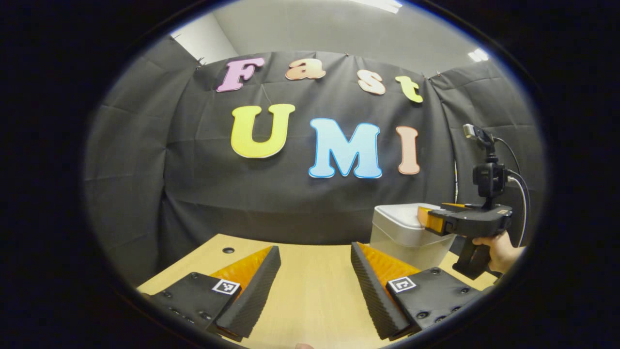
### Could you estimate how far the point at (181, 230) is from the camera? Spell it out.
Sixty-nine centimetres.

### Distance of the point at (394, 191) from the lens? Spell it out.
Seventy-three centimetres.

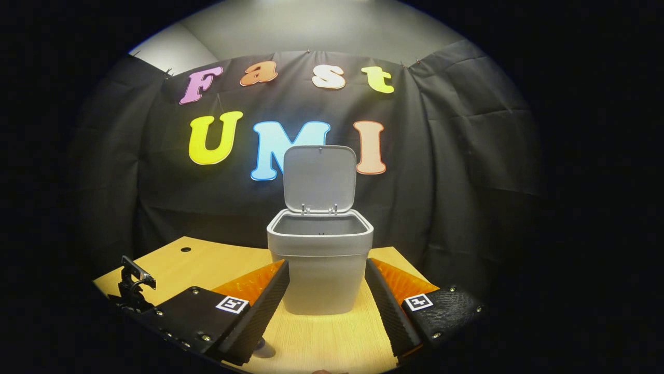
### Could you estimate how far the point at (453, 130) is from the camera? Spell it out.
Sixty-one centimetres.

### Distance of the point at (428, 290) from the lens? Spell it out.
Eight centimetres.

